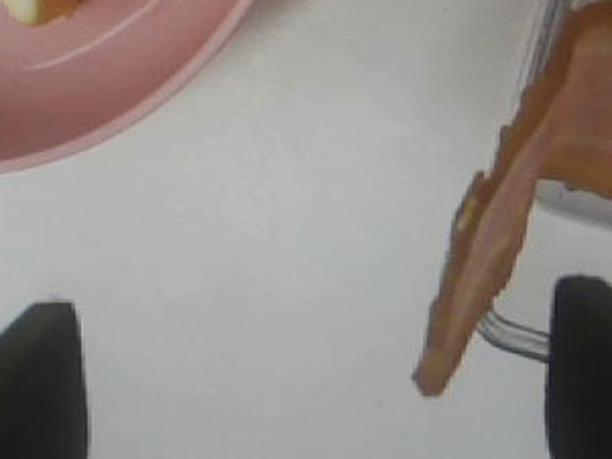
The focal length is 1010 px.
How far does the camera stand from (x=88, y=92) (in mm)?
234

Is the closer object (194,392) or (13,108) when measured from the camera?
(13,108)

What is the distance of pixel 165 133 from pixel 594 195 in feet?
0.342

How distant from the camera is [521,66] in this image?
0.225 metres

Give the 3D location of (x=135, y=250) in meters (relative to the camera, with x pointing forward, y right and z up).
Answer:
(0.270, -0.045, -0.005)

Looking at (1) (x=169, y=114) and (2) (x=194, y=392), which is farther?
(2) (x=194, y=392)

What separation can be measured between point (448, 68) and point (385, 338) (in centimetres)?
7.3

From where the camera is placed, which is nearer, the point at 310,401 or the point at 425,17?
the point at 425,17

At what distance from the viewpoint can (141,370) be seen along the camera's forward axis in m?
0.285

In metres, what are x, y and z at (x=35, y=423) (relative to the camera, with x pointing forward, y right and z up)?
(0.103, -0.026, -0.019)

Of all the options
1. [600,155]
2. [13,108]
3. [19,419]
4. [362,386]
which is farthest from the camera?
[362,386]

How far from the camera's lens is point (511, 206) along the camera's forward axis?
0.158 m

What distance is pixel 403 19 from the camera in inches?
8.93

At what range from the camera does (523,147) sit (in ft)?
0.507

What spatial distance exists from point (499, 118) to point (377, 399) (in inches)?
3.25

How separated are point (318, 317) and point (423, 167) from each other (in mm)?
51

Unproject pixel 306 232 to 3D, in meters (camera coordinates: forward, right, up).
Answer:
(0.255, 0.000, -0.001)

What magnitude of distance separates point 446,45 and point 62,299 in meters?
0.128

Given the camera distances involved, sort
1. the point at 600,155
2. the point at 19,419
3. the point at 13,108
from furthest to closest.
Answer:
the point at 13,108
the point at 600,155
the point at 19,419

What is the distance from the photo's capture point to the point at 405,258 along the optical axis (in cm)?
25.1

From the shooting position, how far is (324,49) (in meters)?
0.235

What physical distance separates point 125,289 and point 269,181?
54 mm

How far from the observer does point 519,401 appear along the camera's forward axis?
25.9 centimetres
